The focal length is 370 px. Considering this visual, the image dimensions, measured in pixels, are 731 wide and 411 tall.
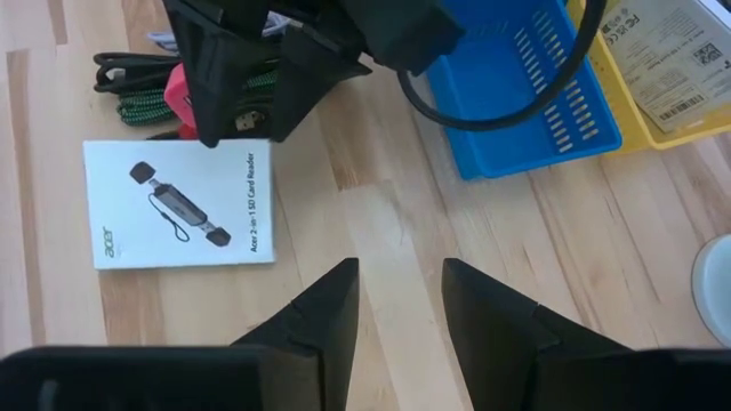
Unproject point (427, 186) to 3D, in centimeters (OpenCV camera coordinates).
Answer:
(4.8, -1.7, 30.0)

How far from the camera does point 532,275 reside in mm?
292

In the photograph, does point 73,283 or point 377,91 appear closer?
point 73,283

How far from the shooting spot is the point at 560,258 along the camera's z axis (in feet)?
0.978

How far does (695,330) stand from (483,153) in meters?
0.221

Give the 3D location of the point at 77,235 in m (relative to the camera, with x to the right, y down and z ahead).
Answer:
(-0.206, 0.019, 0.260)

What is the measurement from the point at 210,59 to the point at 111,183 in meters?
0.121

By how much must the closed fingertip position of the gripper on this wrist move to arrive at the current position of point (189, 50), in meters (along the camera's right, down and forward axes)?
(-0.098, -0.096, 0.071)

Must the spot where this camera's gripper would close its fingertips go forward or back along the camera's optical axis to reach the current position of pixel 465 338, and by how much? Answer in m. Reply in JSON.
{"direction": "back", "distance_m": 0.021}

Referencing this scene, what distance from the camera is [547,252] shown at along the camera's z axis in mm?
298

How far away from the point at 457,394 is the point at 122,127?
32.0cm

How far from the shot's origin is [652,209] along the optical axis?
12.55 inches

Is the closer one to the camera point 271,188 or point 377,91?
point 271,188

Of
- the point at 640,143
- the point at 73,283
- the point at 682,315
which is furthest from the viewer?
the point at 682,315

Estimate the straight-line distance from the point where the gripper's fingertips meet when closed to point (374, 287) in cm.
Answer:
17.1

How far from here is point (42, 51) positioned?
29.0 centimetres

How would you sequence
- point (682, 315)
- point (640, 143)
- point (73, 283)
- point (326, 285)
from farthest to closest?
point (682, 315)
point (640, 143)
point (73, 283)
point (326, 285)

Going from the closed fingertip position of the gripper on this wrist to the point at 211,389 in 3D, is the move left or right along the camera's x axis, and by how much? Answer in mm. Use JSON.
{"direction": "left", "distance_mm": 26}

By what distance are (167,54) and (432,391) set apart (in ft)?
1.095

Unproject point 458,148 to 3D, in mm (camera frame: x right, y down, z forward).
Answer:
(70, -46, 288)

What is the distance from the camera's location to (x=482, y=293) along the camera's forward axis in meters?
0.080

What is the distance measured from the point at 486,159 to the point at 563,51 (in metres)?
0.105

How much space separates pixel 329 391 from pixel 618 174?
35.0 cm

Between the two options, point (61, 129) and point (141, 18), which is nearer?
point (61, 129)

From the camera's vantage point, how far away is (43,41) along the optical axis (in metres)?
0.293

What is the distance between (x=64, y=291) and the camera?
251mm

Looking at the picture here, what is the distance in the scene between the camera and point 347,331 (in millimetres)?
81
